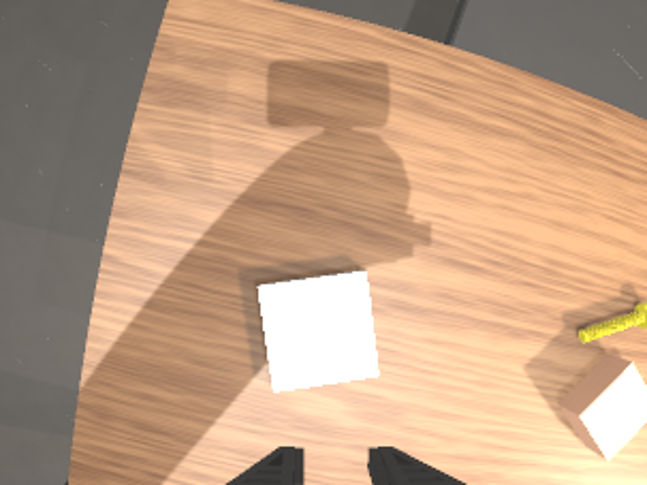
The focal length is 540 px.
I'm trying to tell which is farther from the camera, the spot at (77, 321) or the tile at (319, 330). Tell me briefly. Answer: That's the spot at (77, 321).
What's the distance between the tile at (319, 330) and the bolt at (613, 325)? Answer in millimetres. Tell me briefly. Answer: Straight line: 211 mm.
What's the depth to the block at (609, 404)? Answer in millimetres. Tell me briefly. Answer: Roughly 328 mm.
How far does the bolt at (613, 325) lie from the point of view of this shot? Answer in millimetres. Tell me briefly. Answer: 348 mm.
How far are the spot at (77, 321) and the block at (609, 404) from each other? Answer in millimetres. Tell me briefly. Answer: They're about 924 mm apart.
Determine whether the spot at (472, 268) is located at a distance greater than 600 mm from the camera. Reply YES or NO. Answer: NO.
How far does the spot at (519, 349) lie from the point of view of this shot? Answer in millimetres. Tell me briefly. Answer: Depth: 355 mm.
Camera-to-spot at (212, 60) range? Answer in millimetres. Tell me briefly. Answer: 334 mm.
